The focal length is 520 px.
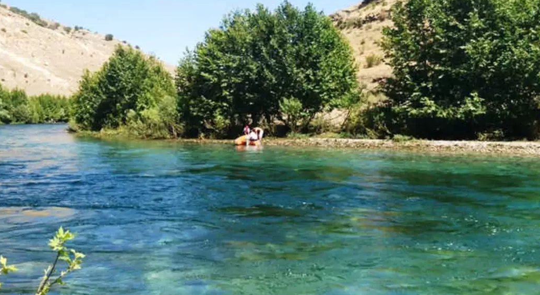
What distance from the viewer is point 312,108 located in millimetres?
37469

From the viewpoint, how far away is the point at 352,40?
61.4m

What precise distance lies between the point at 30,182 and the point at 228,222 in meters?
9.25

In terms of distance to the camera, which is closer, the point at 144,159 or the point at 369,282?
the point at 369,282

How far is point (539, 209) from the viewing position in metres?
12.7

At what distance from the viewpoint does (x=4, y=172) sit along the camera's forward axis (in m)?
20.2

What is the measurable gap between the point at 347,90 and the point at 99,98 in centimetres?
2919

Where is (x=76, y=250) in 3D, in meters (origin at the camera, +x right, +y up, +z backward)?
(-3.42, -1.82, -9.20)

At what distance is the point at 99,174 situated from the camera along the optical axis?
19.6 m

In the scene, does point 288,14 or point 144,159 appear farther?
point 288,14

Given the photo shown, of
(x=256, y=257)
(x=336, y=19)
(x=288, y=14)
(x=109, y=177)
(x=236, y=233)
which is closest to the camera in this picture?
(x=256, y=257)

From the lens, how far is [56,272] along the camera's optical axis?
8011 millimetres

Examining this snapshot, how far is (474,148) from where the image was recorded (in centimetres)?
2763

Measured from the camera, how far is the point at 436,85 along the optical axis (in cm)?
3162

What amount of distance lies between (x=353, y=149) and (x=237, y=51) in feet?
43.8

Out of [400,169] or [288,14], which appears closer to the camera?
[400,169]

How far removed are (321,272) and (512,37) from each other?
25733 millimetres

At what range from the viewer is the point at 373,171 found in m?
20.0

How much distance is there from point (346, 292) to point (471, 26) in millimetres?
26142

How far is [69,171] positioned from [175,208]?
9202 mm

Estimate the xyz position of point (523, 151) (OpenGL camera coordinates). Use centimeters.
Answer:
(1242, -21, -2618)

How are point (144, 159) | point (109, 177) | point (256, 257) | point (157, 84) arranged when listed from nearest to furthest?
point (256, 257) < point (109, 177) < point (144, 159) < point (157, 84)

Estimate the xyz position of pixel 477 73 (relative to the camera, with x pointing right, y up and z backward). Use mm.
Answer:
(11621, 4180, -29842)
